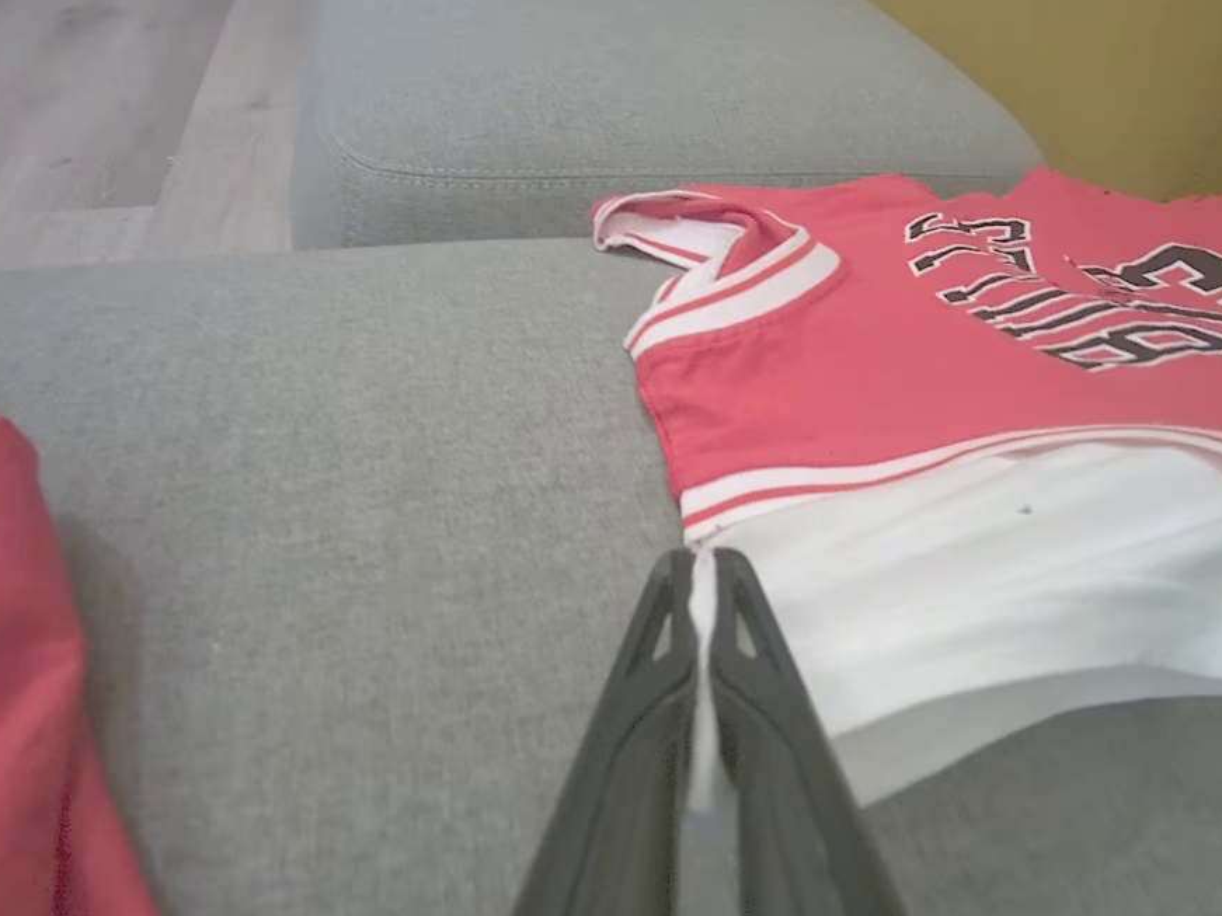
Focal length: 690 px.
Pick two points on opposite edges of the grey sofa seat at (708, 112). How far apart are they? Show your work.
Real span ≈ 51.5 cm
Edges: (305, 112), (1005, 112)
Span in pixels = 1005 - 305 = 700 px
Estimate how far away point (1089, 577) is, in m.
0.133
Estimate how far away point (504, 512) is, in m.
0.177
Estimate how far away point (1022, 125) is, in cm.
56.9
